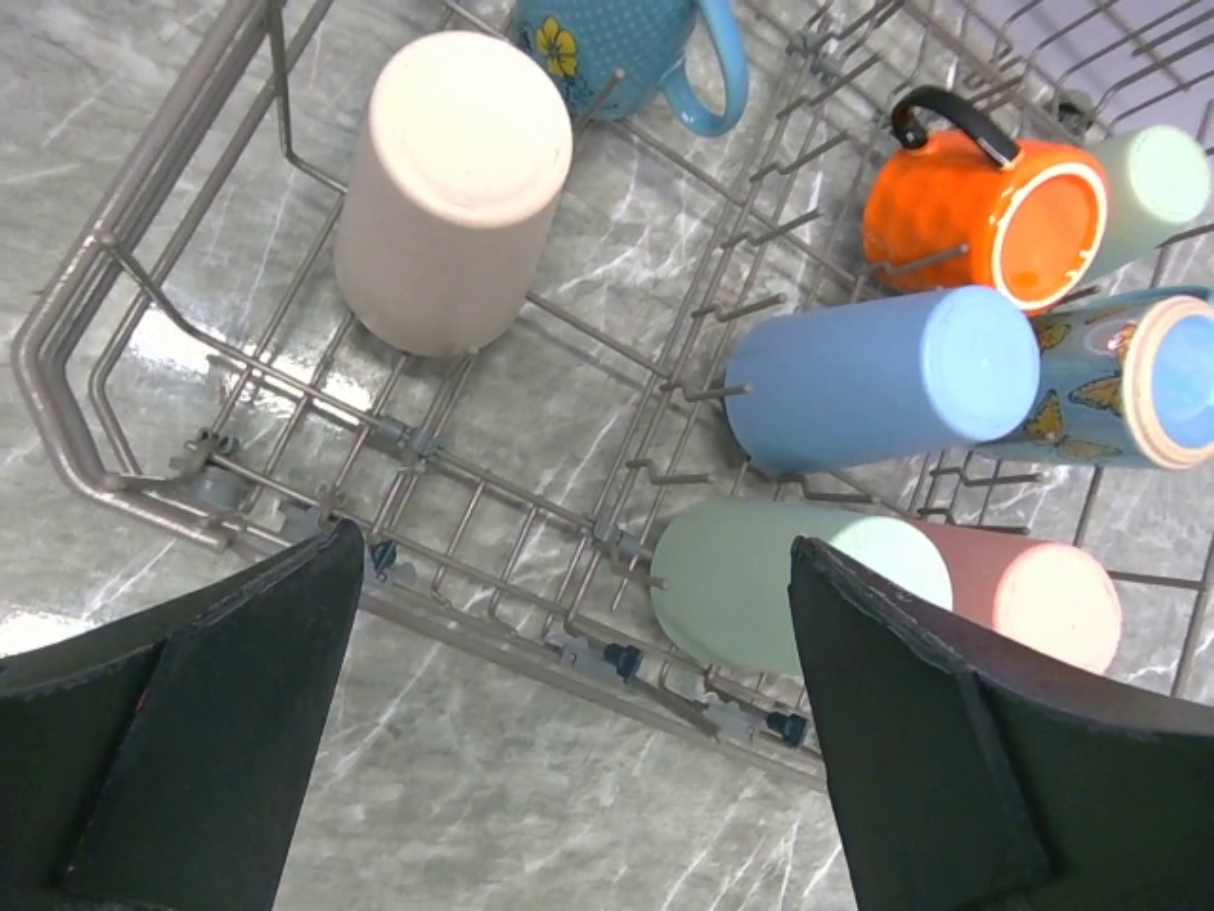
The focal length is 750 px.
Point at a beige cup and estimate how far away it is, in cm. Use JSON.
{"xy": [465, 147], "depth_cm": 21.5}
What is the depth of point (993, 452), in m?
0.437
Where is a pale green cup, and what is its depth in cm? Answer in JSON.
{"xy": [723, 558], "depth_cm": 31.1}
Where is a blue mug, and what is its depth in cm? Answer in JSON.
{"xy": [583, 38], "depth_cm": 31.9}
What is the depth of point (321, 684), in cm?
13.0
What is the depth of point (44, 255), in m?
0.318
